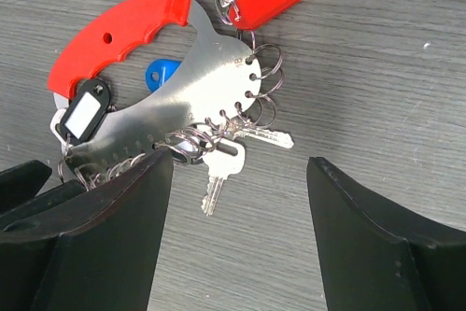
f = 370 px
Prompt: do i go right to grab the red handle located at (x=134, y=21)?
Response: nope

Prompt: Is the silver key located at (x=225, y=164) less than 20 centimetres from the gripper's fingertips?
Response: yep

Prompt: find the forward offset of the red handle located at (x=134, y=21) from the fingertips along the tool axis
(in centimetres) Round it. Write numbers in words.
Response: nine centimetres

